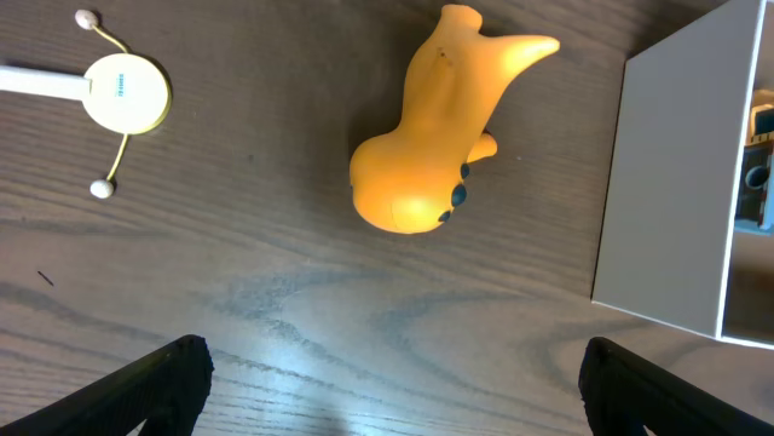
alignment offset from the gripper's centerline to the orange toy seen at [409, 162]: 1.1cm to the right, then 0.5cm up.
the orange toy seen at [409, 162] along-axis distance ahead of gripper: 13.4cm.
